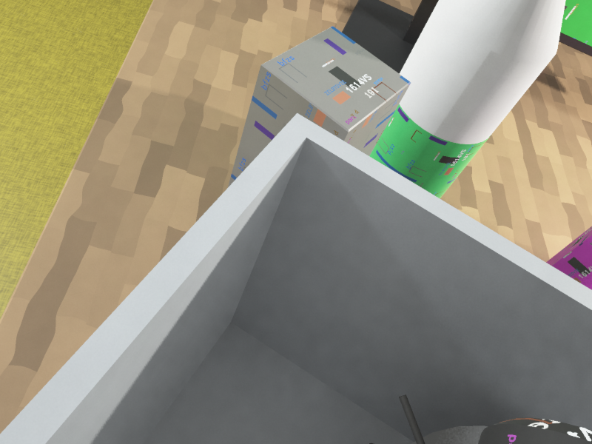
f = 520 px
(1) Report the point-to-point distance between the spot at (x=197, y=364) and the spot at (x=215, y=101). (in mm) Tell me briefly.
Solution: ~308 mm
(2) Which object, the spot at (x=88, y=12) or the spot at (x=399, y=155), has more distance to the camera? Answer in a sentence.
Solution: I'd go with the spot at (x=88, y=12).
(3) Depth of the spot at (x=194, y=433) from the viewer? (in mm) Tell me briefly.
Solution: 367 mm or so.
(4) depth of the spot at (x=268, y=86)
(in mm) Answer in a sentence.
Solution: Its depth is about 304 mm.
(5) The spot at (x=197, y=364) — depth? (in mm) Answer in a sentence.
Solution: That's 379 mm.
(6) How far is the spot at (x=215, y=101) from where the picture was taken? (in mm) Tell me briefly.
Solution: Depth: 574 mm.
